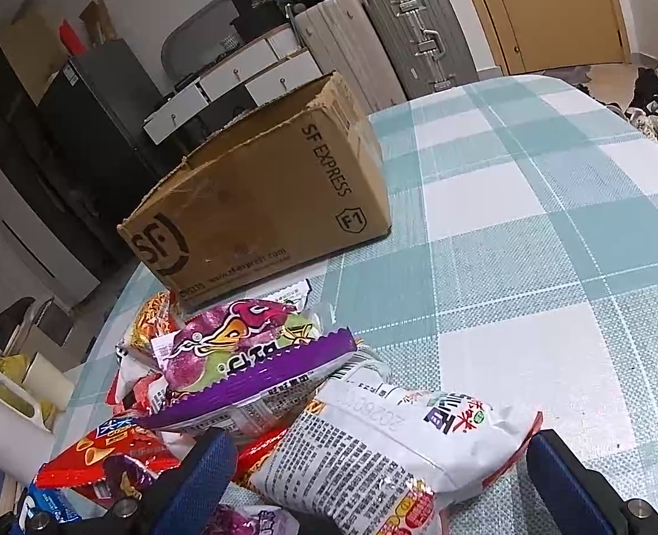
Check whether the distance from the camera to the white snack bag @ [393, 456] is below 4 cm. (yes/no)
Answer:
no
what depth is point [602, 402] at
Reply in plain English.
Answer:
Its depth is about 10.1 cm.
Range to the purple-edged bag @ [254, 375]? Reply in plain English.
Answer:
Depth: 12.1 cm.
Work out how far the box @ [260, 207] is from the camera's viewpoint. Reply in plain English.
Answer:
Maybe 23.6 cm.
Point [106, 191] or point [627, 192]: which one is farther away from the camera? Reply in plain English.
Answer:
Point [106, 191] is the farther one.
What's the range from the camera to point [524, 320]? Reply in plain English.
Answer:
It's roughly 14.8 cm from the lens.
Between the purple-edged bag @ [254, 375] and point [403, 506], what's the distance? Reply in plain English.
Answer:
About 6.8 cm.
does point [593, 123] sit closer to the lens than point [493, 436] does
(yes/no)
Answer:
no
